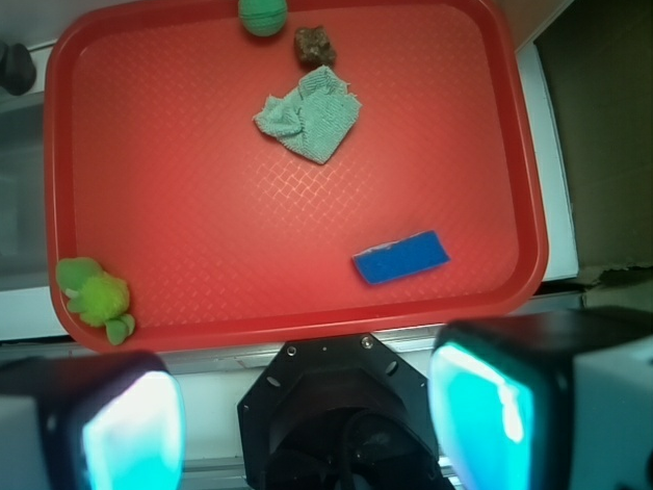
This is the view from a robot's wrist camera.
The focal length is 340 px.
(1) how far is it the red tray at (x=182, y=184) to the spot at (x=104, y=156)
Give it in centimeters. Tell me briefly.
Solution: Roughly 7.1 cm in a straight line.
